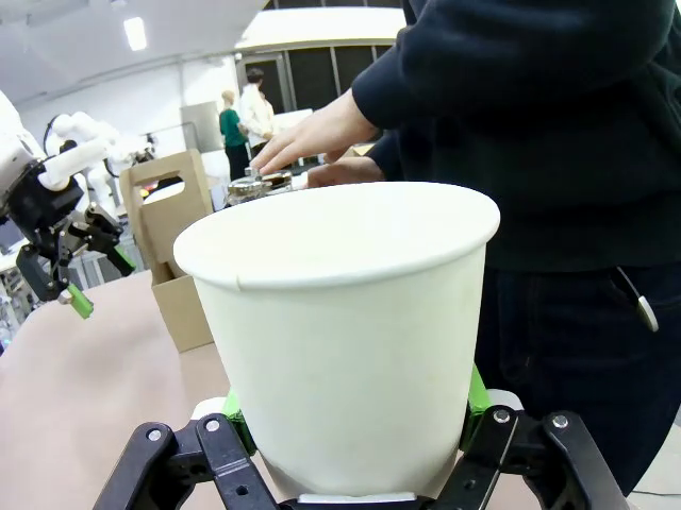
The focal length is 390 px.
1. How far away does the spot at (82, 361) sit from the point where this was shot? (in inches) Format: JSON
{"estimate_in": 17.2}
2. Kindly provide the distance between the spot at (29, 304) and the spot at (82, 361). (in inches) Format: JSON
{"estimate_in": 79.1}
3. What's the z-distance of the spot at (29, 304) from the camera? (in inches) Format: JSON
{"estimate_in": 69.6}
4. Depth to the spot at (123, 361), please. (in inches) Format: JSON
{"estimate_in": 17.0}
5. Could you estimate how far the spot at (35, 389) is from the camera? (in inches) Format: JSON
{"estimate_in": 15.0}
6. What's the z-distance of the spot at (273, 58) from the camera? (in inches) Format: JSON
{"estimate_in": 229.0}
